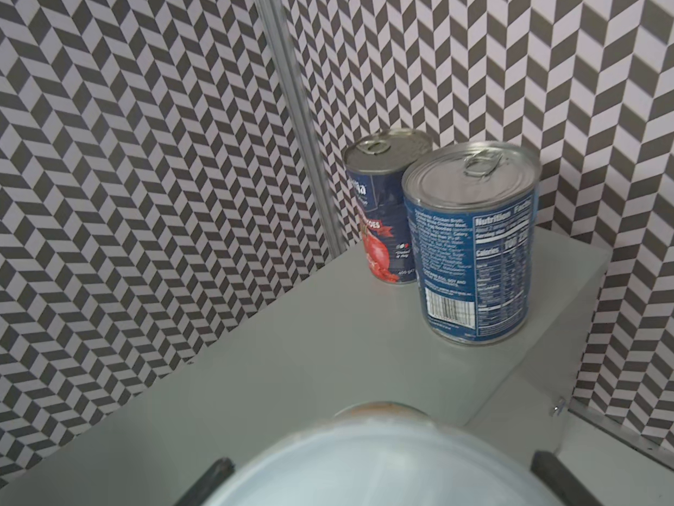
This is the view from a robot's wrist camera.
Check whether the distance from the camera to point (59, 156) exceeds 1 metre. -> no
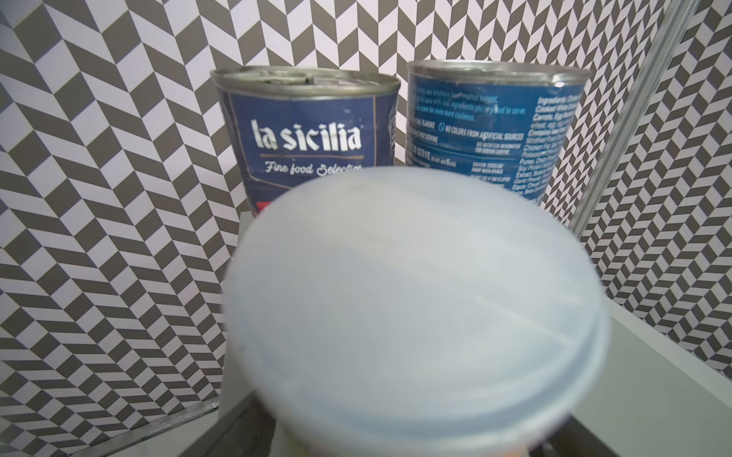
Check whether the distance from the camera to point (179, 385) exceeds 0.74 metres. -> no
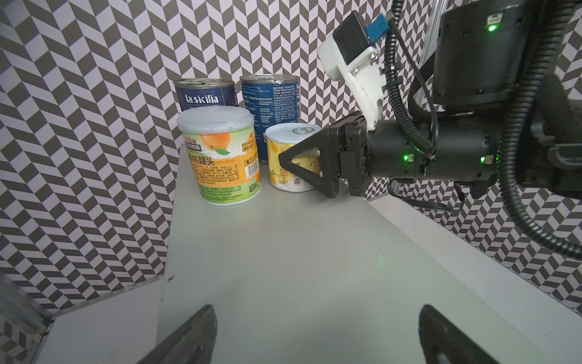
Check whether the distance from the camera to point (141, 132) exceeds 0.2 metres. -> yes
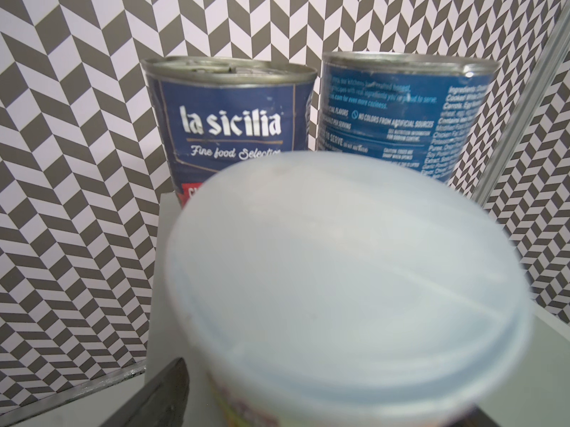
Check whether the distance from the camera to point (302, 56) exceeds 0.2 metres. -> yes
